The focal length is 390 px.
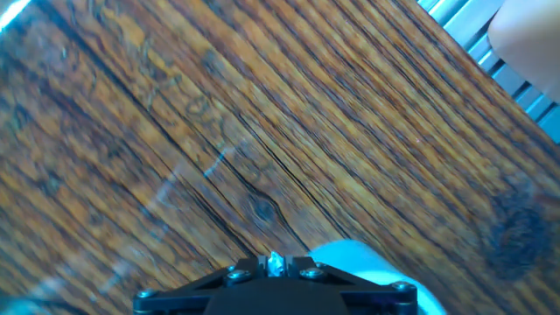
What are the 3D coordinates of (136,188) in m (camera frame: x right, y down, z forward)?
(-0.163, 0.039, 0.443)

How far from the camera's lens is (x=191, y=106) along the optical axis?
0.437m

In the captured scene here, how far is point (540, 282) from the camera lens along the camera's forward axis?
470 mm

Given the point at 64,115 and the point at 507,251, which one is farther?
the point at 507,251

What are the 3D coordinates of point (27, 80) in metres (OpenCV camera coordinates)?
(-0.275, -0.079, 0.428)

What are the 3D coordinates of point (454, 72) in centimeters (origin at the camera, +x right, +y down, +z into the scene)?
(19.3, -9.2, 44.6)

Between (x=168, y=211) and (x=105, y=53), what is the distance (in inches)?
7.26

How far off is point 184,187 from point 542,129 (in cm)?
41.4

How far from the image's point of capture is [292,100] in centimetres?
44.1

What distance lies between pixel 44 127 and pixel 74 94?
0.160 ft

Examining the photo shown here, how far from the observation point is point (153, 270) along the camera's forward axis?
0.452 m

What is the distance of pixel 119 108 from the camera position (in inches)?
17.09

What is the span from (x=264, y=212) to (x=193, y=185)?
0.280ft

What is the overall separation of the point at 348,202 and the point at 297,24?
0.208 m

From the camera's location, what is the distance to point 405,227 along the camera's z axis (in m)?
0.459

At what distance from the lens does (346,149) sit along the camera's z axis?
17.66 inches

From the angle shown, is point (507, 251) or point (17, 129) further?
point (507, 251)

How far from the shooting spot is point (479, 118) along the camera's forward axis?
0.451 meters

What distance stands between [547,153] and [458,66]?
0.146 meters

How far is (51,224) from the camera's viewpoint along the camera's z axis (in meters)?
0.442
